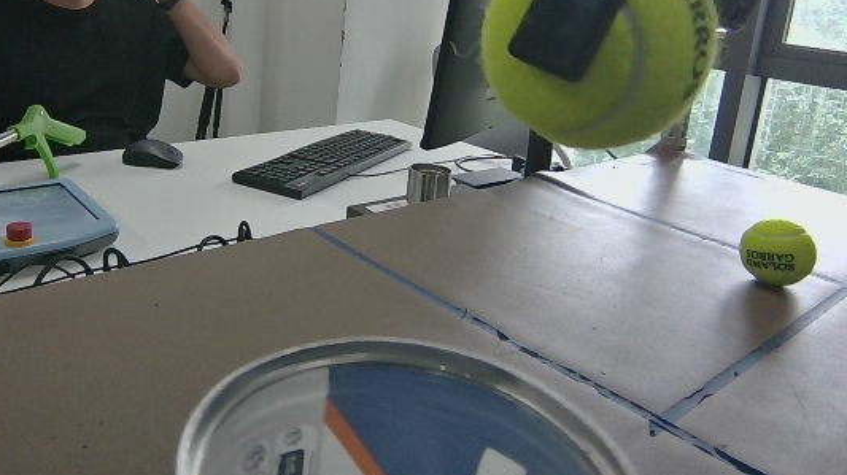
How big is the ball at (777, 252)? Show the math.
Physical size ~ 6.3 cm
Edges: (777, 220), (777, 285)
Size in pixels = 285 - 220 = 65 px
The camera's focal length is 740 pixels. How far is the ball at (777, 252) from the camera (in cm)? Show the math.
Distance = focal length * physical size / size in pixels = 740 * 6.3 / 65 = 71.7 cm
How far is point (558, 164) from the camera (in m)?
1.303
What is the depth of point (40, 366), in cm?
50.6
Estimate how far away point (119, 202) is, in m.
1.084
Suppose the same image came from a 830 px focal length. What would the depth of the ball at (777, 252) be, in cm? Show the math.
Distance = focal length * physical size / size in pixels = 830 * 6.3 / 65 = 80.4 cm
